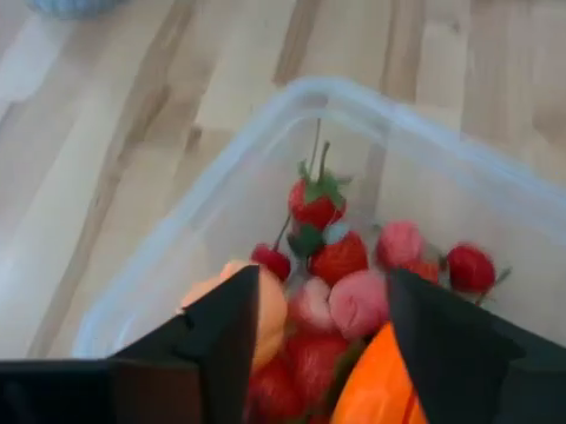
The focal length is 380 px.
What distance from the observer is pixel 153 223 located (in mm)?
245

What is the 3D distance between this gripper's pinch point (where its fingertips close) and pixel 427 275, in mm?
103

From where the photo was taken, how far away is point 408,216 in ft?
0.725

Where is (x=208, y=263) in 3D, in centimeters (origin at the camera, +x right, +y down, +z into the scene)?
(-4.3, 3.0, 22.1)

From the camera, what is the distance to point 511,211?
0.214 m

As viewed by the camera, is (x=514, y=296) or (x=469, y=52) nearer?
(x=514, y=296)

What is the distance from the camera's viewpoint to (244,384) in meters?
0.086

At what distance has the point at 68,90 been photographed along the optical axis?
29.9 cm

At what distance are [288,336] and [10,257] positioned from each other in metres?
0.190

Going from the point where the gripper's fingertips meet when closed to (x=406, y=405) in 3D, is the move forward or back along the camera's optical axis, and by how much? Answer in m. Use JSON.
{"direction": "forward", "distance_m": 0.032}

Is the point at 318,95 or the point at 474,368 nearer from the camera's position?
the point at 474,368

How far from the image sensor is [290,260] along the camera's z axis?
21.1 cm

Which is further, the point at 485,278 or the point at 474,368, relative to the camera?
the point at 485,278

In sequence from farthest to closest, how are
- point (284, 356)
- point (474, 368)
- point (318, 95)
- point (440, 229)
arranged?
point (318, 95) > point (440, 229) > point (284, 356) > point (474, 368)

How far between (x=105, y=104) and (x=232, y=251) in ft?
0.534

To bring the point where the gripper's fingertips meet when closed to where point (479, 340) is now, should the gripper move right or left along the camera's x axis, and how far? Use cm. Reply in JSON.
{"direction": "right", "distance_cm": 2.1}

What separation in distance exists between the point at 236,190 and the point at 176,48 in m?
0.146

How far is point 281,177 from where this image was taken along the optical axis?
236 mm

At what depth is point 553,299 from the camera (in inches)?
7.62

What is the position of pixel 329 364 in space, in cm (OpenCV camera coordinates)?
(1.9, 6.3, 15.7)

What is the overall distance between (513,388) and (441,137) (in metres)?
0.208

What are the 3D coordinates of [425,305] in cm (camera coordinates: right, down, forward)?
(3.1, 2.0, 8.1)

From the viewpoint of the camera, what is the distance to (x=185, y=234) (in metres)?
0.236

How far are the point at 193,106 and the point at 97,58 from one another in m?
0.102

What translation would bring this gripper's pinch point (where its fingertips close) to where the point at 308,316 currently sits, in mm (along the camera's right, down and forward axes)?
(-1, 26, 61)

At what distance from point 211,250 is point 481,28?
0.847ft

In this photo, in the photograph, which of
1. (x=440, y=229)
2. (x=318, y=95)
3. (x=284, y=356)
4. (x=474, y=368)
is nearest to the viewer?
(x=474, y=368)
